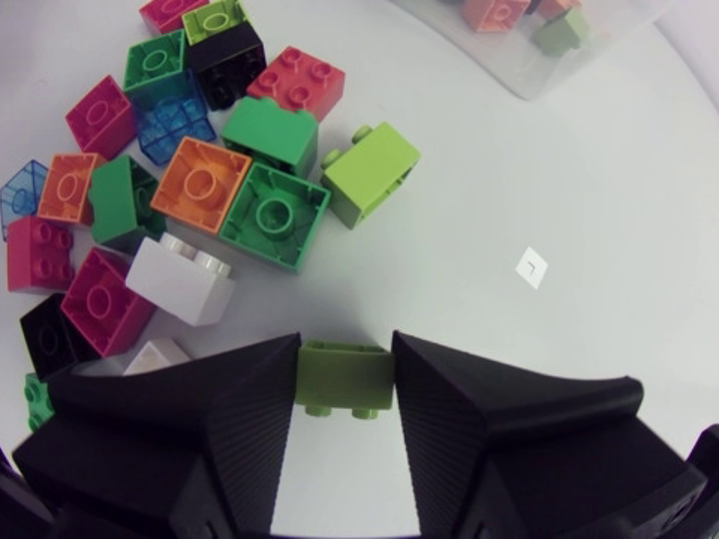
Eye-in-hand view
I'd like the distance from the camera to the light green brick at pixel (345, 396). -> 4.0 in.
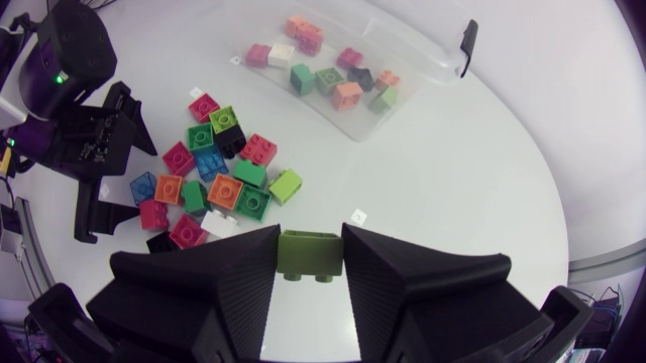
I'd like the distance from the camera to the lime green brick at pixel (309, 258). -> 4.0 in.
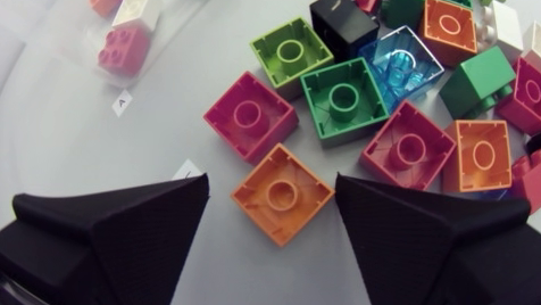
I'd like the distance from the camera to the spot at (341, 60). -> 4.8 in.
